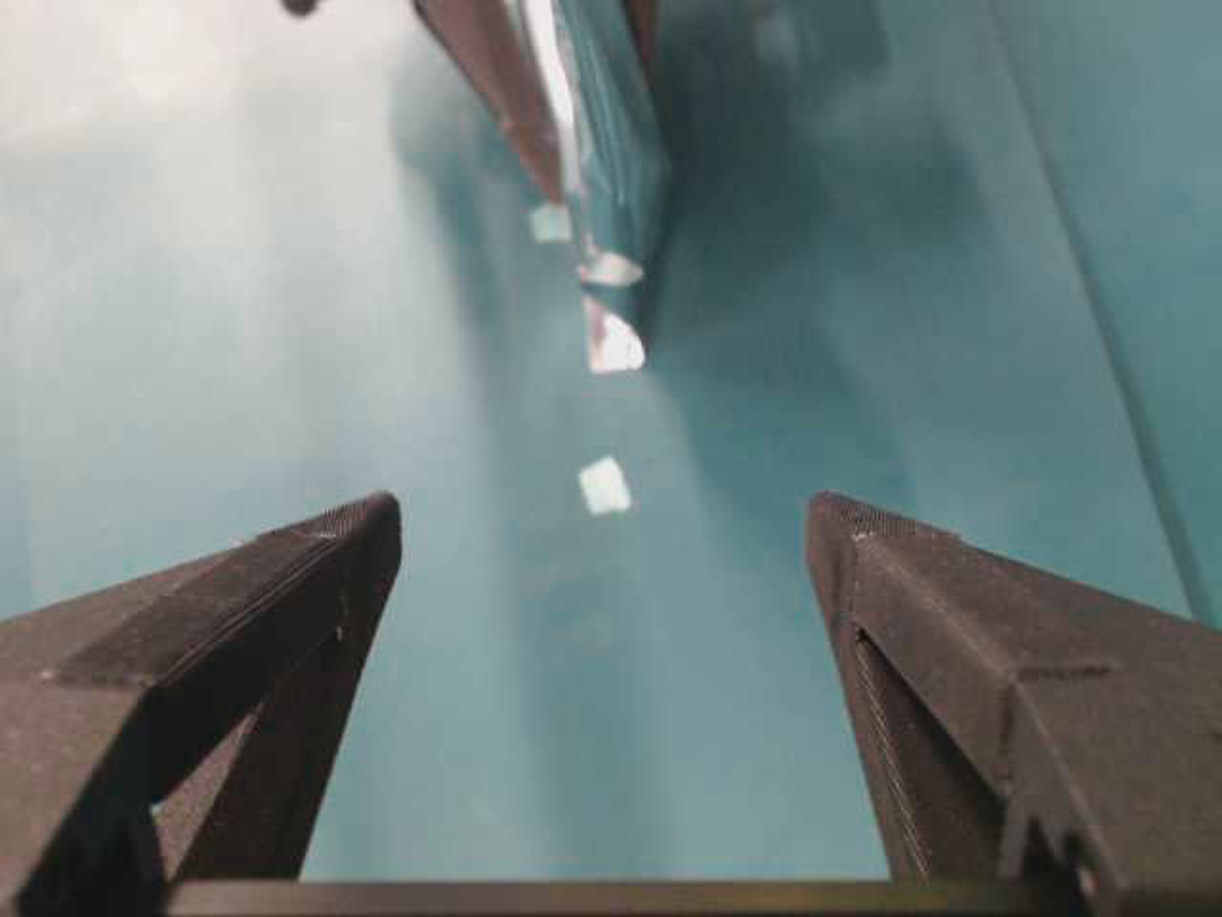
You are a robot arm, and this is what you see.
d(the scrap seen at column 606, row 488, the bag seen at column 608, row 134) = 15.4 cm
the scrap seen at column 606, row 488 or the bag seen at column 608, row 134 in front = the bag
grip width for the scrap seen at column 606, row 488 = 1.4 cm
